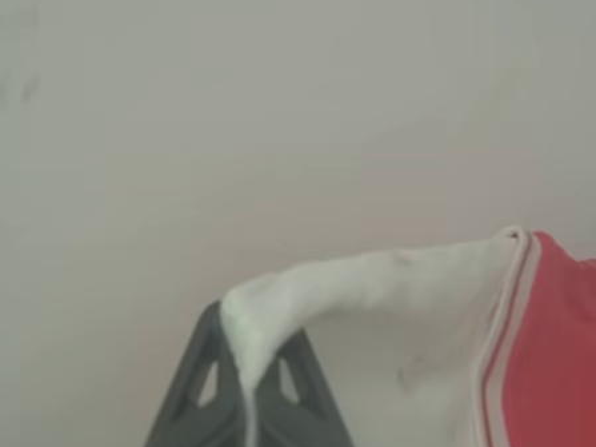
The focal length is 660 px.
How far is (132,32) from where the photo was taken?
32.6cm

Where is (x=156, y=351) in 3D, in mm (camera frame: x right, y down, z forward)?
(-86, 77, 383)

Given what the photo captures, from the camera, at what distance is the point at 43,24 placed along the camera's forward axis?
1.023ft

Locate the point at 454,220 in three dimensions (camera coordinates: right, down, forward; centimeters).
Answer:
(9.9, -0.1, 42.4)

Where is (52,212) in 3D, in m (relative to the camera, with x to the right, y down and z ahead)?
(-0.131, -0.005, 0.340)

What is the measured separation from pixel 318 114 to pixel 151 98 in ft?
0.303

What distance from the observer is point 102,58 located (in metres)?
0.325

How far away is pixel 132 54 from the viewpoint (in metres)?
0.329

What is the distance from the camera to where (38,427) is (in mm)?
375

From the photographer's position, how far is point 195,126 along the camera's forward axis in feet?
1.150

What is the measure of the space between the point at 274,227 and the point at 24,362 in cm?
16.3

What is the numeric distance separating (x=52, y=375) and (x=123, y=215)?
0.106m

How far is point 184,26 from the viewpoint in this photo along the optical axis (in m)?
0.333

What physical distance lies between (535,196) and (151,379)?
0.900 feet

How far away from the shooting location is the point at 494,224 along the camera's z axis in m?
0.435

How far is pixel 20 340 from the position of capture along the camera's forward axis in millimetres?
355
